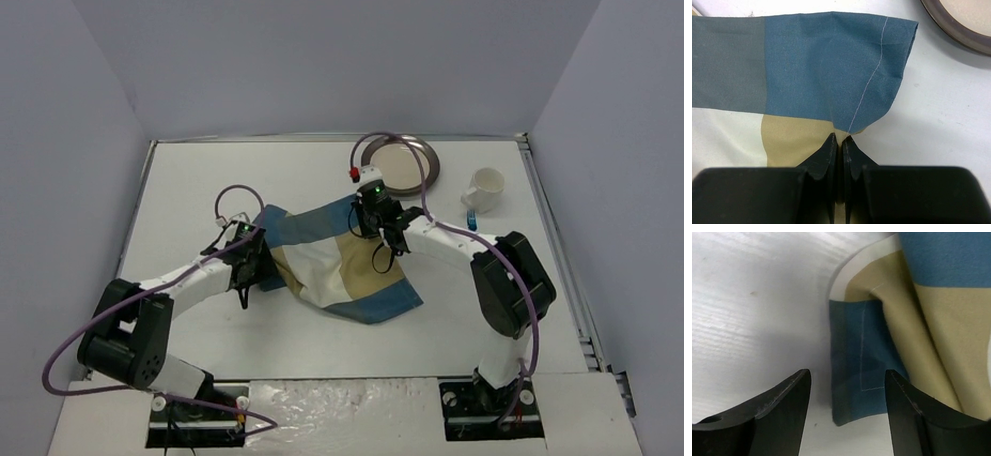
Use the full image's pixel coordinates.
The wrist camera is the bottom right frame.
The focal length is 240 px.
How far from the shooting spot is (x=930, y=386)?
148mm

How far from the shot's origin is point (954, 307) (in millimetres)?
136

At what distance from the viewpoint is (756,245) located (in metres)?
0.122

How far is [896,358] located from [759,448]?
4.02 inches

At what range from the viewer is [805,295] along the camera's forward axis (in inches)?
5.25

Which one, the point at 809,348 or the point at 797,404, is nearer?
the point at 797,404

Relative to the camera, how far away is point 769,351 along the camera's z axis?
5.51 inches

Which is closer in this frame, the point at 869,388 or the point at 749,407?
the point at 749,407

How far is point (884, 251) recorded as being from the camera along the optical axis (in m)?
0.129

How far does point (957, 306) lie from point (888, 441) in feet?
0.363

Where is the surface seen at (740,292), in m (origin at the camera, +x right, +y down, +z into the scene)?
(-0.052, -0.027, 0.128)

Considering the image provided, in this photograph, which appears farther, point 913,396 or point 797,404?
point 797,404

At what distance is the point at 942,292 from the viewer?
132 millimetres

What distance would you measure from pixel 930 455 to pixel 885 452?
0.447 feet

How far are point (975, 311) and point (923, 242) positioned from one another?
0.055 metres

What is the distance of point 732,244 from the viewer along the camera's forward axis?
0.121 meters

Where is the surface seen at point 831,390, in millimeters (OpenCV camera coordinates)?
(-7, 30, 157)
